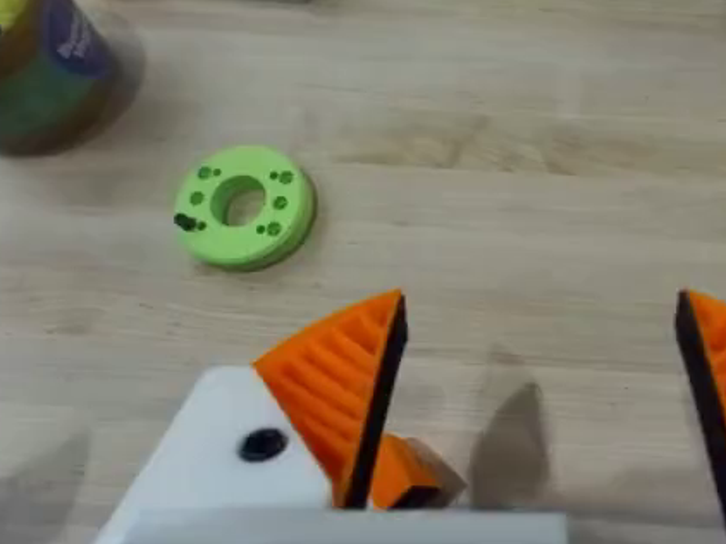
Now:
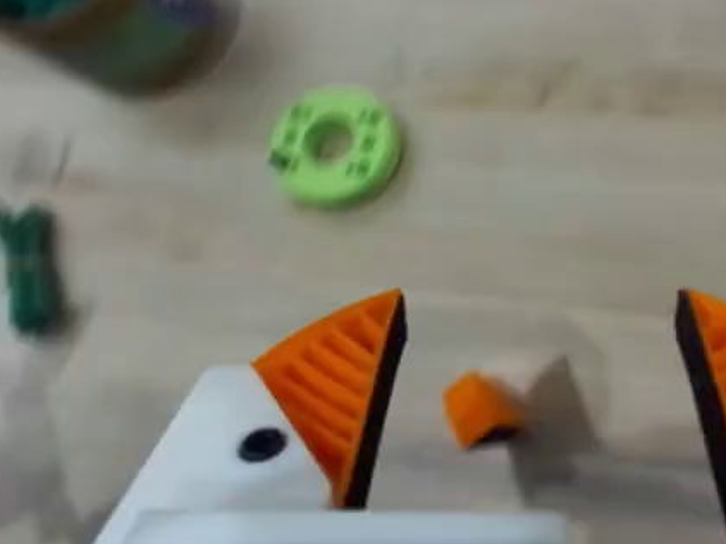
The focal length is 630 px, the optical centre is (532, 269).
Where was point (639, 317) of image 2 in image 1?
[562, 367]
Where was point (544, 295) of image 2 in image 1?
[463, 348]
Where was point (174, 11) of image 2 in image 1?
[74, 64]
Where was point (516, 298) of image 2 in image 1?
[436, 352]
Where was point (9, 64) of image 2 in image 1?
out of view
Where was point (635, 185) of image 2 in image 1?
[546, 239]
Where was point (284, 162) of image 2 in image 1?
[190, 224]
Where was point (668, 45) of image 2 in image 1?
[570, 109]
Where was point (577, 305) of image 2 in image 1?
[495, 356]
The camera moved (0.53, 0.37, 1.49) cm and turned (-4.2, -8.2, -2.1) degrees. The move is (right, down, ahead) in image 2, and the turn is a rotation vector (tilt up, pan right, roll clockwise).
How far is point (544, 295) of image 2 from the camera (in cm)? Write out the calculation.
Same point in image 1: (463, 348)
Lens distortion: small
Corrected for the turn = (463, 348) rotated by (4.2, 8.2, 2.1) degrees = (552, 300)
Shift in x = 552 - 544 = 8 px, too small to triangulate
Estimated depth: about 39.6 cm
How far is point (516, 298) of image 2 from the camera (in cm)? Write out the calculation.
Same point in image 1: (436, 352)
Lens distortion: small
Corrected for the turn = (436, 352) rotated by (4.2, 8.2, 2.1) degrees = (525, 303)
Shift in x = 525 - 516 = 9 px, too small to triangulate
Estimated depth: about 39.8 cm
